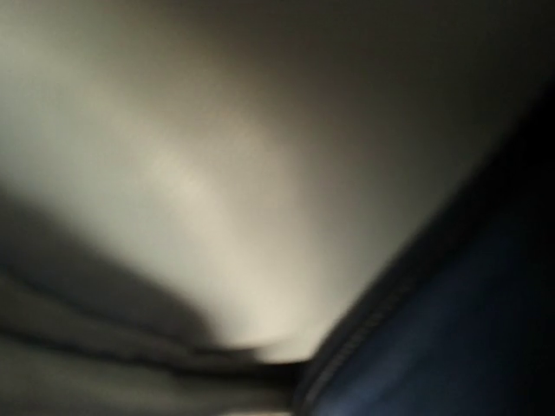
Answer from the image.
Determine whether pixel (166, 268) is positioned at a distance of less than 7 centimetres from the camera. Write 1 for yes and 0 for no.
0
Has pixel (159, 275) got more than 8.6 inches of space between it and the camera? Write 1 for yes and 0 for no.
0
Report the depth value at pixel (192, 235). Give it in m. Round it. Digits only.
0.11
